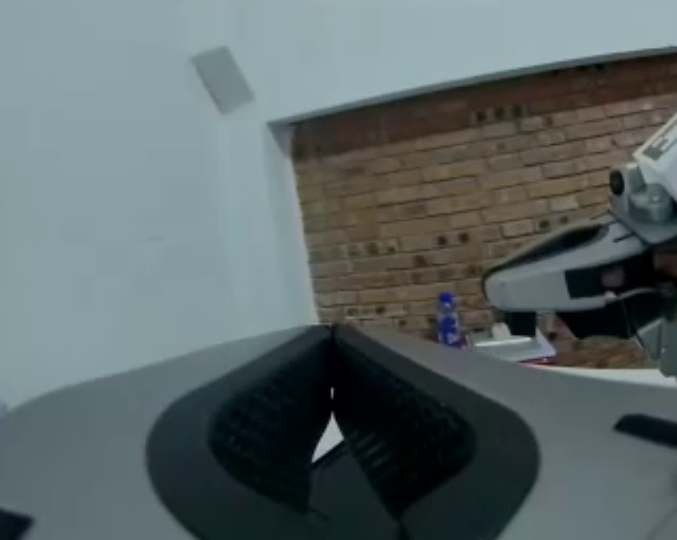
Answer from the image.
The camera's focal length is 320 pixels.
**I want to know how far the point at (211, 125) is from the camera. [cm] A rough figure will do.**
104

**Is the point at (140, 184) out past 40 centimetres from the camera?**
Yep.

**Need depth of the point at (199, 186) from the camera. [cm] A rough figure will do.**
98

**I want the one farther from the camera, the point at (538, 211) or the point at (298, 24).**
point at (538, 211)

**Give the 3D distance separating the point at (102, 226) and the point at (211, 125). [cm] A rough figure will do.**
61

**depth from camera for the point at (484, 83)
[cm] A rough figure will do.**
106

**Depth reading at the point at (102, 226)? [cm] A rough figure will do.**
64

